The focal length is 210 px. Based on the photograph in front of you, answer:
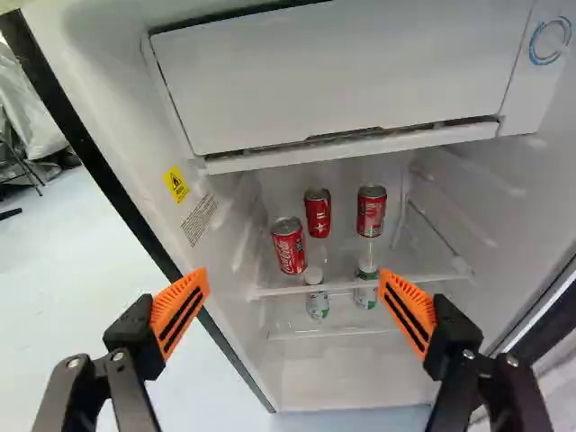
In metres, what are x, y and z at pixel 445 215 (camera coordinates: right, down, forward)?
(0.293, -0.019, 0.423)

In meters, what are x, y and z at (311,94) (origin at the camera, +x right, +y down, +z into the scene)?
(0.015, -0.127, 0.208)

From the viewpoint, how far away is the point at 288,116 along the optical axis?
219 millimetres

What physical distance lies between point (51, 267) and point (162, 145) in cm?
165.8

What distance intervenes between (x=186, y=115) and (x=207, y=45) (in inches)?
2.56

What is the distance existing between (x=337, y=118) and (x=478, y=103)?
0.14m

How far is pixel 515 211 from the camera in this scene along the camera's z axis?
0.900 ft

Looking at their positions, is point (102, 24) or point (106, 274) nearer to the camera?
point (102, 24)

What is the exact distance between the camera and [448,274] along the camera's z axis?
39.1 cm

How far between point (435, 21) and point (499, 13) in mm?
57

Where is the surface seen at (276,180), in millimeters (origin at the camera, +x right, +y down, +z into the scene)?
(-51, -114, 547)

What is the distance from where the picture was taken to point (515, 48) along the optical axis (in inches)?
7.37

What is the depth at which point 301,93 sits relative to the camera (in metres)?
0.21

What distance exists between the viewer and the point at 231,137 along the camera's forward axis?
23.0 centimetres

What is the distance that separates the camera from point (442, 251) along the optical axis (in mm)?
442

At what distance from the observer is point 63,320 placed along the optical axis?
2.896ft

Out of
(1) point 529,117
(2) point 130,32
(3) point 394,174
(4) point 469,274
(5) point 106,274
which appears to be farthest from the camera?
(5) point 106,274

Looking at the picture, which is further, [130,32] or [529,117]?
[529,117]

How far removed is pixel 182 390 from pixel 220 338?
1.617 feet

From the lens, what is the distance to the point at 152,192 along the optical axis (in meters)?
0.19

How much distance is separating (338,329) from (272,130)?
43.4 centimetres

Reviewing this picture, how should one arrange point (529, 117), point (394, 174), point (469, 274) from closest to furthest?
1. point (529, 117)
2. point (469, 274)
3. point (394, 174)
